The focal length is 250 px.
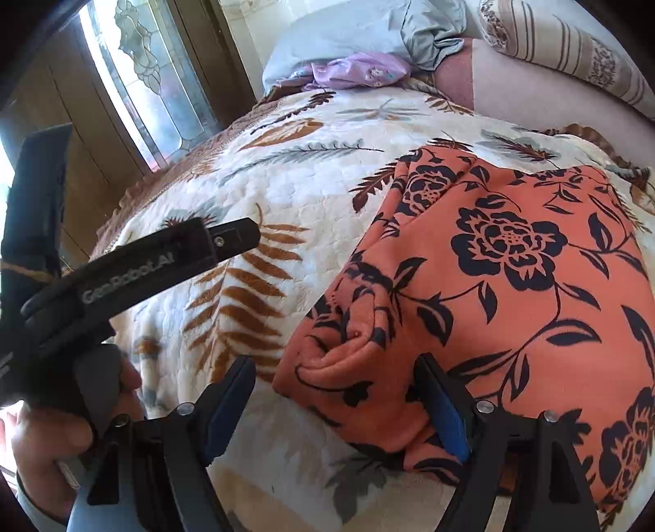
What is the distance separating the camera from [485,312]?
109 millimetres

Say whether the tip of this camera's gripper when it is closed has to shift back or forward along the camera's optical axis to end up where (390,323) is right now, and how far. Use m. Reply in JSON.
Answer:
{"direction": "back", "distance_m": 0.023}

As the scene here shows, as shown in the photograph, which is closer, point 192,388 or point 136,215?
point 192,388

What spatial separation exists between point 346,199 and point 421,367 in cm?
19.1

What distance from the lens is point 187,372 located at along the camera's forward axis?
6.16 inches

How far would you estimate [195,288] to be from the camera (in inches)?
8.00

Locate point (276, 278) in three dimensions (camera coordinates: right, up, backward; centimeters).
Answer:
(-4.2, 0.7, -19.1)

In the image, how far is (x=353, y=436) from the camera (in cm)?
9.2

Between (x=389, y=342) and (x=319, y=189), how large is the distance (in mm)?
210

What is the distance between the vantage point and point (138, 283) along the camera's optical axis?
6.8 centimetres

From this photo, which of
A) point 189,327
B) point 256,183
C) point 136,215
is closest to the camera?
point 189,327

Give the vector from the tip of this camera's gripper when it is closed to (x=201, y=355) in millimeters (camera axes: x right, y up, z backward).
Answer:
(-96, -13, -32)

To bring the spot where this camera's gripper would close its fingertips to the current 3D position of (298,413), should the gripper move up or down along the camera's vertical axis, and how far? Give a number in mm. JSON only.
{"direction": "down", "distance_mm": 36}

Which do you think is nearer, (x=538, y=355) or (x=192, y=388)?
(x=538, y=355)

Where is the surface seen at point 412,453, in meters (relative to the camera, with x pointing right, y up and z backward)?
(0.035, -0.072, -0.088)

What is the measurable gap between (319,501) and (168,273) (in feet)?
0.437

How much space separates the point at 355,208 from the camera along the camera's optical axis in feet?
0.761

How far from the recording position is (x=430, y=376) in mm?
92

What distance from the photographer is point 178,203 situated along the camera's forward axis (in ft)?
1.085

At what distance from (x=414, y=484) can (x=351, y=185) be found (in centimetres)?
26.6

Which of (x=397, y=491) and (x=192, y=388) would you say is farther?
(x=192, y=388)

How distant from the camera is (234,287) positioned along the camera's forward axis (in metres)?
0.179

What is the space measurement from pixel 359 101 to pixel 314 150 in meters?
0.246

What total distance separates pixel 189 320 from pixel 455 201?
0.219 meters

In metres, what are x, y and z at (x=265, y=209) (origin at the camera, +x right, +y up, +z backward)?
(-0.071, 0.083, -0.253)

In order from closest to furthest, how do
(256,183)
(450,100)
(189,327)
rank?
(189,327) < (256,183) < (450,100)

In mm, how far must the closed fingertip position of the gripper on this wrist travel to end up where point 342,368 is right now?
35
